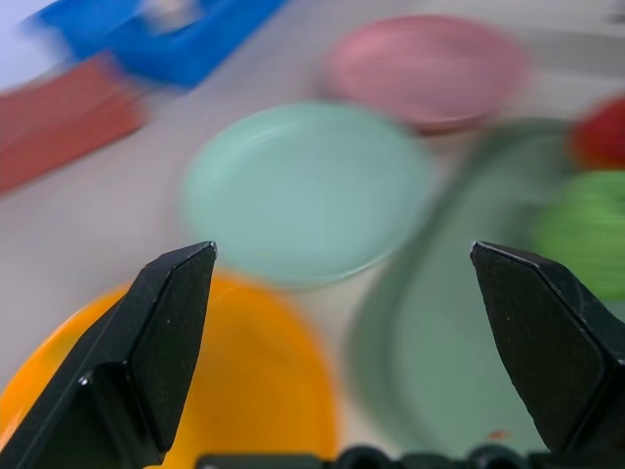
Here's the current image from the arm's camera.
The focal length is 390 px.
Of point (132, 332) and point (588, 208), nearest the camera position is point (132, 332).
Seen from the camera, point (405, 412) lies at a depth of 210 millimetres.
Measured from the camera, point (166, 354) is 71 millimetres away.
